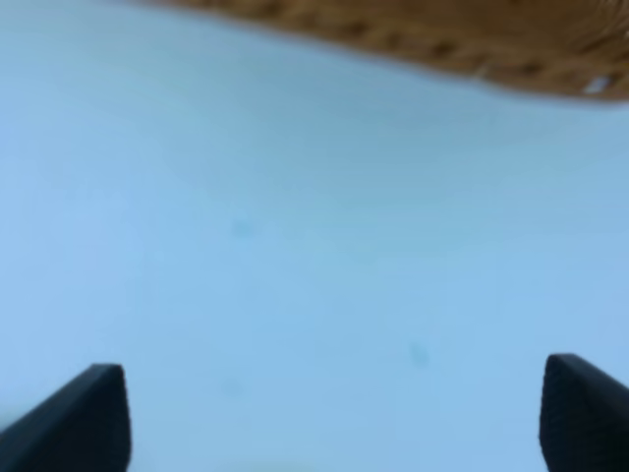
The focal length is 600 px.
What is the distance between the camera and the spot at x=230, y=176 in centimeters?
Approximately 27.6cm.
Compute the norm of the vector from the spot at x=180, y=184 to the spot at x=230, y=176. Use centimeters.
Close to 2.3cm.
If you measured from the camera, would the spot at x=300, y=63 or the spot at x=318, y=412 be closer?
It looks like the spot at x=300, y=63 is nearer.
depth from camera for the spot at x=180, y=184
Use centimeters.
27.6cm.
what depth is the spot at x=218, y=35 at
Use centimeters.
Approximately 26.0cm.
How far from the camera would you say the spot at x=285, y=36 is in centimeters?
It's about 26.0cm away.
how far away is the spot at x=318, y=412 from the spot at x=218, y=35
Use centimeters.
About 18.9cm apart.
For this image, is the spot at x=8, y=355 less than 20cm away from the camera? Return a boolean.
false
